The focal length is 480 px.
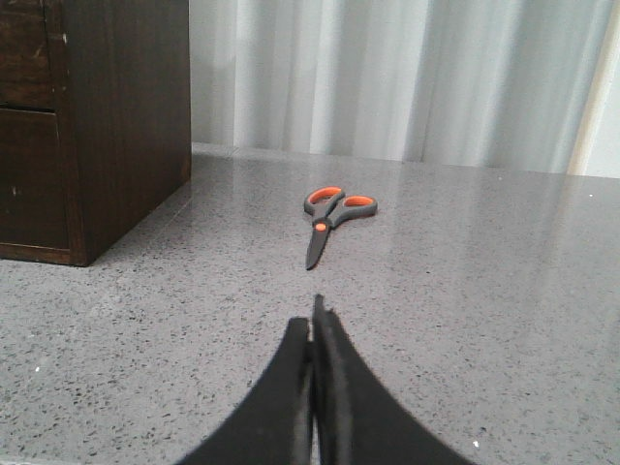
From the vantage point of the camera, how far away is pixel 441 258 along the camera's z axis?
1.406 feet

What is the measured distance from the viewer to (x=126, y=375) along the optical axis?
0.25 metres

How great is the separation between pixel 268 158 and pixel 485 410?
53.6 cm

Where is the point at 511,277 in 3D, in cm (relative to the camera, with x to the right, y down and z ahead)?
(17.1, 4.7, 40.3)

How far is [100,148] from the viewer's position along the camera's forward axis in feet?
1.17

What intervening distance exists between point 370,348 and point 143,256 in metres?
0.20

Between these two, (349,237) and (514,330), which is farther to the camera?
(349,237)

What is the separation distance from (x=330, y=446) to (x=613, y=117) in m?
0.82

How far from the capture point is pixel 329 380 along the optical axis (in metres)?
0.08

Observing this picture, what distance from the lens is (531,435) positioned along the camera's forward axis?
9.30 inches

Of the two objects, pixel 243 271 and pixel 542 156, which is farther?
pixel 542 156

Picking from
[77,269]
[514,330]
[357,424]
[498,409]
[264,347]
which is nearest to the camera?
[357,424]

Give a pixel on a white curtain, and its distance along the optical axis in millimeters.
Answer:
(407,78), 728 millimeters

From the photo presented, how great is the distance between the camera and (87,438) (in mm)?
213

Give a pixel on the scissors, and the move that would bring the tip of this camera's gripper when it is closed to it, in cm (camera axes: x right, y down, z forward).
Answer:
[329, 221], offset (2.0, -3.2, 35.4)

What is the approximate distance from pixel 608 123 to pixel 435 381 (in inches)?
25.35

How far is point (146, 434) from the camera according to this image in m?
0.22

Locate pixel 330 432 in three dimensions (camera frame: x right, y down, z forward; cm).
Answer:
(0.4, 3.2, 7.2)

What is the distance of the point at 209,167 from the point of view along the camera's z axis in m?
0.65
